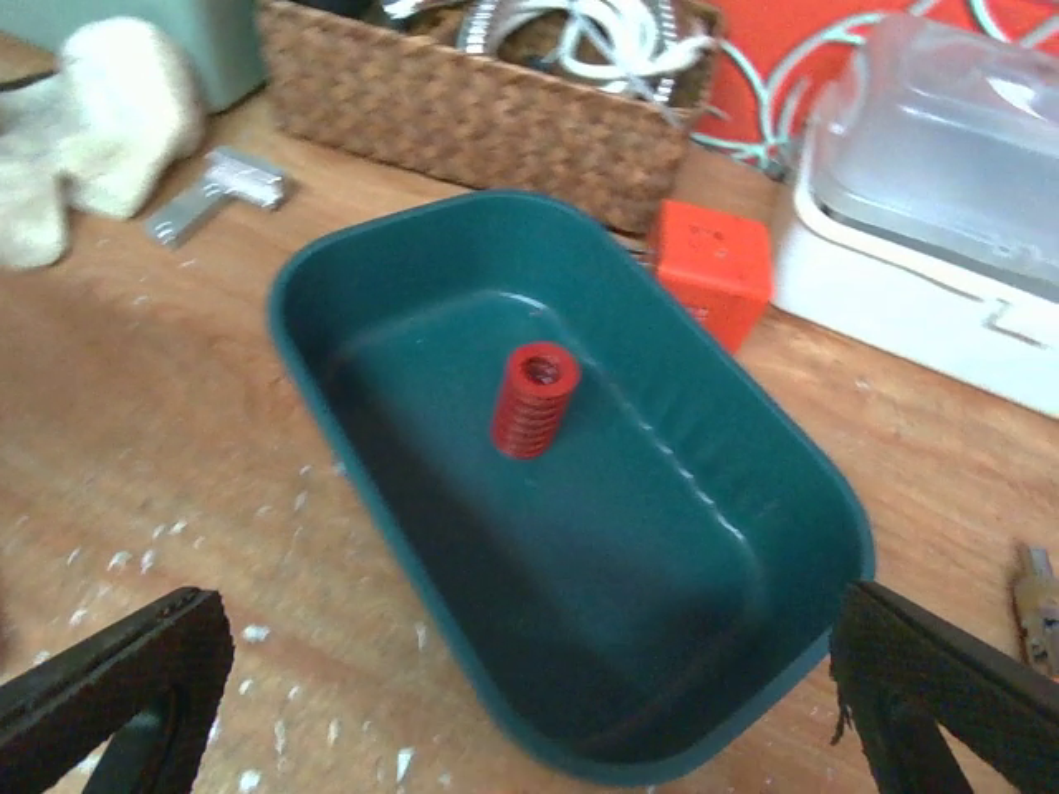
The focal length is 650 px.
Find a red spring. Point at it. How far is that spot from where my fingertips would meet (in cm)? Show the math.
Where the fingertips would meet: pixel (530, 615), depth ≈ 9.6 cm
Red spring: pixel (541, 373), depth ≈ 28.1 cm
Ahead = object depth − fingertip depth = 28.1 − 9.6 = 18.5 cm
Right of the fingertips ≈ 0.7 cm
Down from the fingertips ≈ -4.2 cm
Straight-line distance = √(ahead² + right² + down²) = √(18.5² + 0.7² + (-4.2)²) = 19.0 cm
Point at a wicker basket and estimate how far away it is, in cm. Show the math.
Location: (402, 100)
Edge pixels: (271, 83), (685, 147)
Size in the image = √((685 − 271)² + (147 − 83)²) = 419 px
True size ≈ 25.0 cm
Distance from the camera = focal length × true size / size in the image = 650 × 25.0 / 419 = 38.8 cm
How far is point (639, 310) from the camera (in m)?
0.306
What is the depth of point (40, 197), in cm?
32.9
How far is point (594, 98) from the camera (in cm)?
34.2
